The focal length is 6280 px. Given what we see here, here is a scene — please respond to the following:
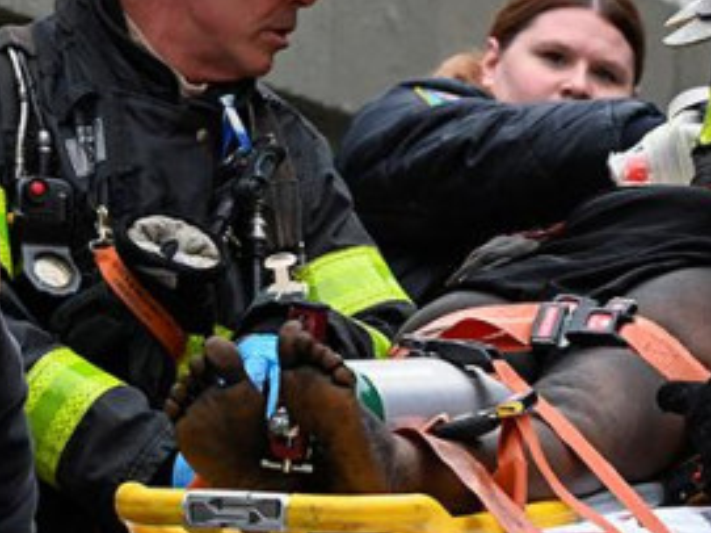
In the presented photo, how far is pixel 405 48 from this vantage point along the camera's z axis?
559 inches

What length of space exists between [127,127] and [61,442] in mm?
638

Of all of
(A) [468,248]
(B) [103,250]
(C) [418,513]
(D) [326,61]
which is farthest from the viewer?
(D) [326,61]

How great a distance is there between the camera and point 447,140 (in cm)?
1096

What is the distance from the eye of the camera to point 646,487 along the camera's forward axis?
29.0 feet

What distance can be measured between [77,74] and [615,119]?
1806 mm

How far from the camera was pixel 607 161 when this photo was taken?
35.6 feet

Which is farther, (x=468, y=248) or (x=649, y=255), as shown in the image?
(x=468, y=248)

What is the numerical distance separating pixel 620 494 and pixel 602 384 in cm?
56

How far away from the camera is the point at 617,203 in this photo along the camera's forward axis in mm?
9891

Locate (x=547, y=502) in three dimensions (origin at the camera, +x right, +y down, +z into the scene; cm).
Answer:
(25, 31, 824)

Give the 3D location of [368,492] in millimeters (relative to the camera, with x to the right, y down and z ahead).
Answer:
(16, 282, 7858)

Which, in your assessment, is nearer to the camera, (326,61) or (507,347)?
(507,347)

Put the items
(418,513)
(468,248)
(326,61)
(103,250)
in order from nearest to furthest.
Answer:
(418,513)
(103,250)
(468,248)
(326,61)

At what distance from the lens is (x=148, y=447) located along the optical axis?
864cm

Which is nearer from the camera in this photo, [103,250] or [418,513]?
[418,513]

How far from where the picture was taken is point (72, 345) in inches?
361

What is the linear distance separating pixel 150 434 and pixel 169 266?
1.01 feet

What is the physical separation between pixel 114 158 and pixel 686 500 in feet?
3.36

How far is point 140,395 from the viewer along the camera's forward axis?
347 inches

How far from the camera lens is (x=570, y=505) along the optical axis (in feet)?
26.7

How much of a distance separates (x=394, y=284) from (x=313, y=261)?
19 centimetres

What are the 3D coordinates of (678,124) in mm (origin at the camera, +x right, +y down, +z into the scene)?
(556, -244, 10825)
